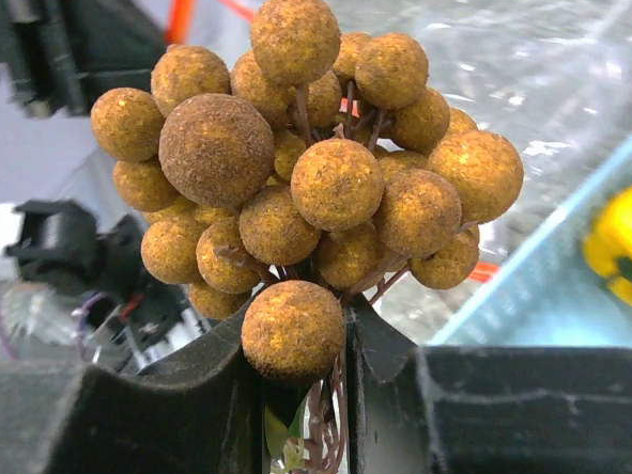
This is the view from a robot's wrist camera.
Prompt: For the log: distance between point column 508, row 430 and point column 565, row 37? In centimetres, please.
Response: The distance separating point column 508, row 430 and point column 565, row 37 is roughly 45.3 centimetres.

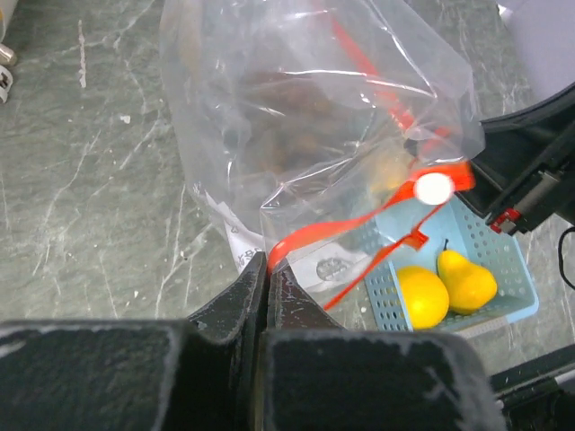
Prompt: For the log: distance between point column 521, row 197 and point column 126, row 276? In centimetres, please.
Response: The distance separating point column 521, row 197 and point column 126, row 276 is roughly 38.3 centimetres.

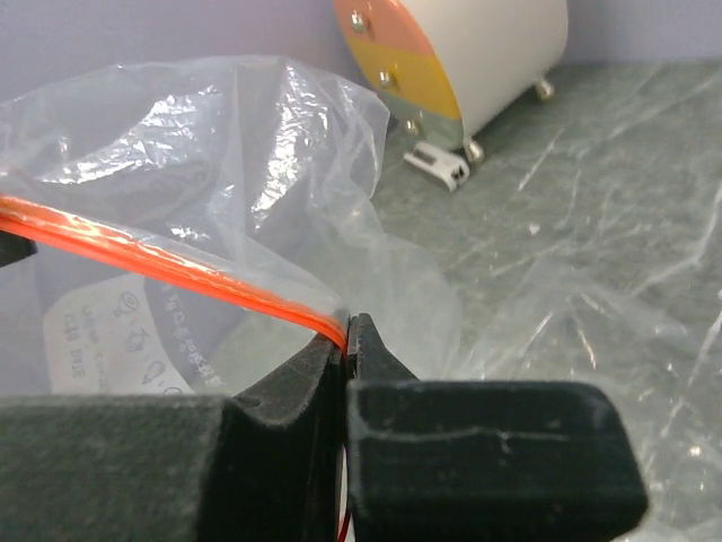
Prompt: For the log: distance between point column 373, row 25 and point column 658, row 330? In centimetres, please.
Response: The distance separating point column 373, row 25 and point column 658, row 330 is roughly 41.7 centimetres.

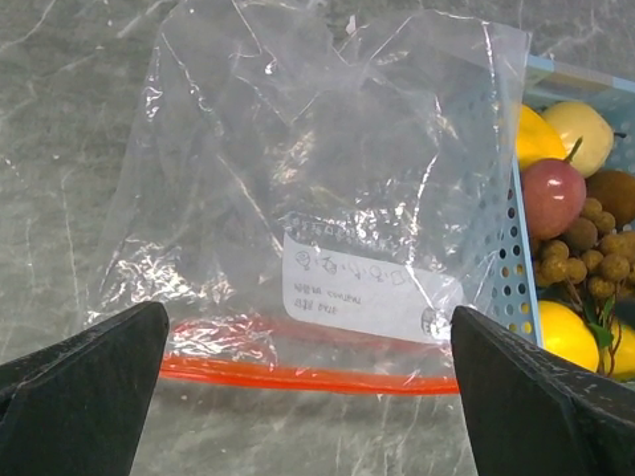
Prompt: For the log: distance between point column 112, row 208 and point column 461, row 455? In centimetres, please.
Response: The distance separating point column 112, row 208 and point column 461, row 455 is roughly 33.3 centimetres.

